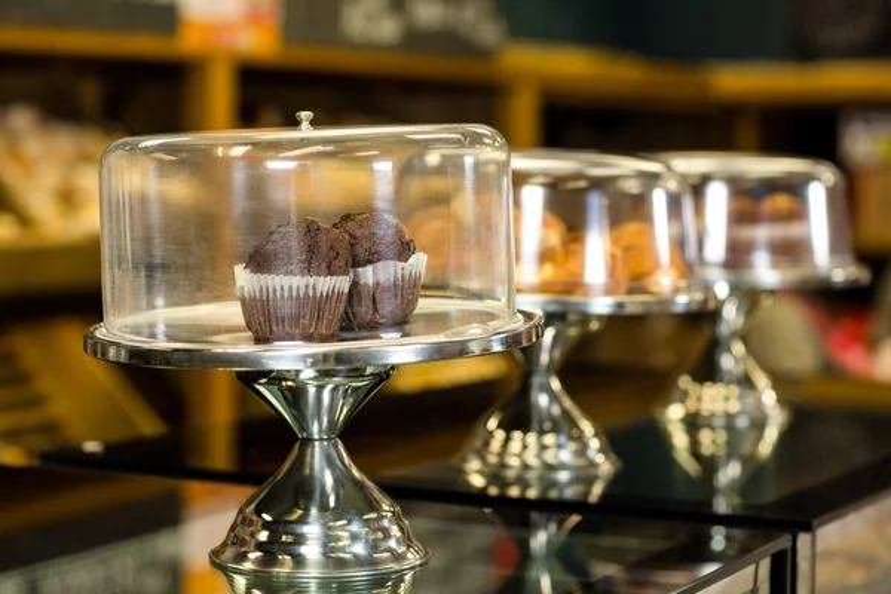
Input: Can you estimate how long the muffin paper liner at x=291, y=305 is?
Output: 0.07 m.
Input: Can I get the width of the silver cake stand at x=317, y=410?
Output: 0.26 m.
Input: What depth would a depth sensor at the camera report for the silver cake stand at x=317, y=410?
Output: 1.88 m.
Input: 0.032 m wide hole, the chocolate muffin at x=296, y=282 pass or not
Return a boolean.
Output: False
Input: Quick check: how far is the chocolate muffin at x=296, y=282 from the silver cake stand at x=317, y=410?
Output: 0.13 m.
